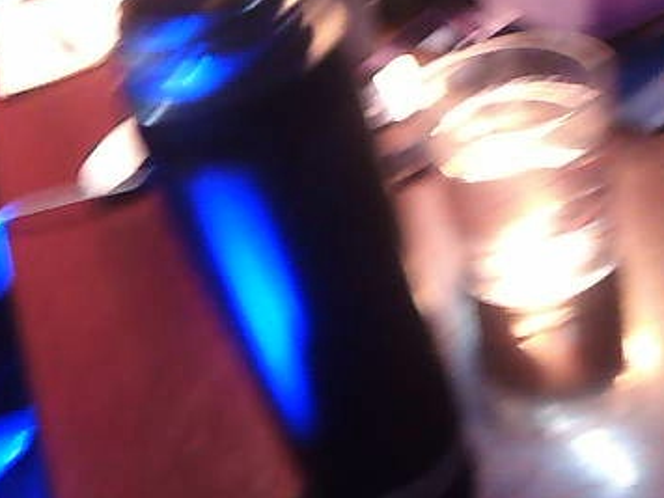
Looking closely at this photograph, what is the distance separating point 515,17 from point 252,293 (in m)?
0.357

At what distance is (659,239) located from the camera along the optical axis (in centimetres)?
37.3

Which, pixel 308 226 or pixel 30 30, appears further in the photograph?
pixel 30 30

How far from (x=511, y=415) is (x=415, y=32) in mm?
342

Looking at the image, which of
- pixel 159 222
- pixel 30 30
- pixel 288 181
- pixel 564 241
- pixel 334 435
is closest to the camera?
pixel 288 181

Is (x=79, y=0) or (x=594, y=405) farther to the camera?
(x=79, y=0)

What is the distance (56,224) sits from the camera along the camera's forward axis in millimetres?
528

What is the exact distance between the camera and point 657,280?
1.164 ft

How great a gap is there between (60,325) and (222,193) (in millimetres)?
271

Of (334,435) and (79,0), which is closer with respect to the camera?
(334,435)

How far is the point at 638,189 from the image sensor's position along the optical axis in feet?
1.327

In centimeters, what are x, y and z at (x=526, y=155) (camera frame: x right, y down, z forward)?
(7.4, -3.5, 31.7)

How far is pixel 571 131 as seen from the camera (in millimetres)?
316

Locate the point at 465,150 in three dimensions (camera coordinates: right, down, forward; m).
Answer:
(0.052, -0.038, 0.324)

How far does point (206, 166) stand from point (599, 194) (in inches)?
7.69

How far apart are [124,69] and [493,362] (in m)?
0.204

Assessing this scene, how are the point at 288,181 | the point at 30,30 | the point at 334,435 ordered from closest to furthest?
the point at 288,181
the point at 334,435
the point at 30,30

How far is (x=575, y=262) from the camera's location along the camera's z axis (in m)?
0.351

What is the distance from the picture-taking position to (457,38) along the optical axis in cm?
56.3

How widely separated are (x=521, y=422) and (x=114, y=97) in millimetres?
446

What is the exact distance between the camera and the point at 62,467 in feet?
1.205

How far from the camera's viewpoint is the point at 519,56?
0.362 m

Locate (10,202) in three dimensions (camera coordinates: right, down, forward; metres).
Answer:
(-0.210, -0.031, 0.567)
